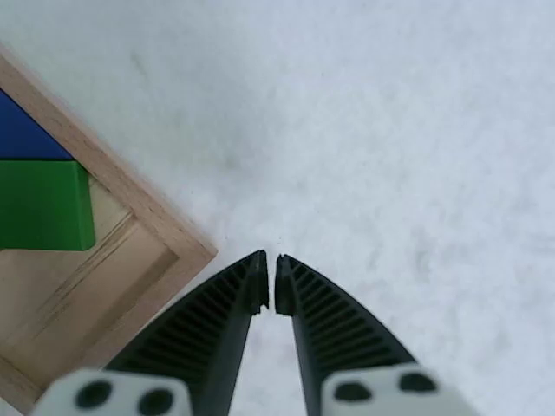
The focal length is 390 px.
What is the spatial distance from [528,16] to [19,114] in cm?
19.0

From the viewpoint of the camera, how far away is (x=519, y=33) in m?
0.14

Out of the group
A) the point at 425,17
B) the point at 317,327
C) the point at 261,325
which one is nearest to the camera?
the point at 317,327

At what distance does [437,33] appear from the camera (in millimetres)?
141

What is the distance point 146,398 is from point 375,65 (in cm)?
12.7

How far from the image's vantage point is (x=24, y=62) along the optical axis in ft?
0.48

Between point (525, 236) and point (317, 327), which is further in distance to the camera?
point (525, 236)

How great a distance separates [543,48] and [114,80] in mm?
158

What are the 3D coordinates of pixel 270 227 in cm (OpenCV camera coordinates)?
(-0.7, 0.8, 16.0)

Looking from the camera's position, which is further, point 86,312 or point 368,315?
point 86,312

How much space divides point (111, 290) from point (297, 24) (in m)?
0.13

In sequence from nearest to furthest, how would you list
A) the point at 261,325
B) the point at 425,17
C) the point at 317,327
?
the point at 317,327 → the point at 425,17 → the point at 261,325

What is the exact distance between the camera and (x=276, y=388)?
6.98 inches

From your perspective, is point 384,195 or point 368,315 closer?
point 368,315

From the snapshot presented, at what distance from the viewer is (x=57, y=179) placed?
152mm

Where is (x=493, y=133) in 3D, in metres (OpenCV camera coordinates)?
(0.078, -0.028, 0.148)

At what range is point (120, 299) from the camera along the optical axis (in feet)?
0.56

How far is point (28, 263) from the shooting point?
0.17m

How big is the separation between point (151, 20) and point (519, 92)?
13.7cm

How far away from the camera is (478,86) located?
14.4 cm

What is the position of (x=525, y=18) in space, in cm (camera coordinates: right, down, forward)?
(8.5, -6.7, 13.9)

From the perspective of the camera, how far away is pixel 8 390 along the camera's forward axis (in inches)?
7.21

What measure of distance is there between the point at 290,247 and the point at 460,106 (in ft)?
0.28
